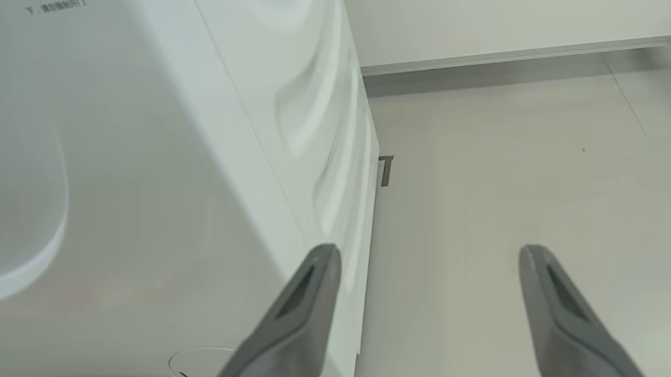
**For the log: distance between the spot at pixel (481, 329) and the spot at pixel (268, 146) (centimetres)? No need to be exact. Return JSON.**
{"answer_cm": 34}

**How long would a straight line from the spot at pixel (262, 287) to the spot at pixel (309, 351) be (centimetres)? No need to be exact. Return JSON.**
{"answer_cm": 28}

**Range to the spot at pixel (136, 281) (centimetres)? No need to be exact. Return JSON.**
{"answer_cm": 37}

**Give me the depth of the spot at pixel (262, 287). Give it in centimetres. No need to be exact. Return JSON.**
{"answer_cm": 36}

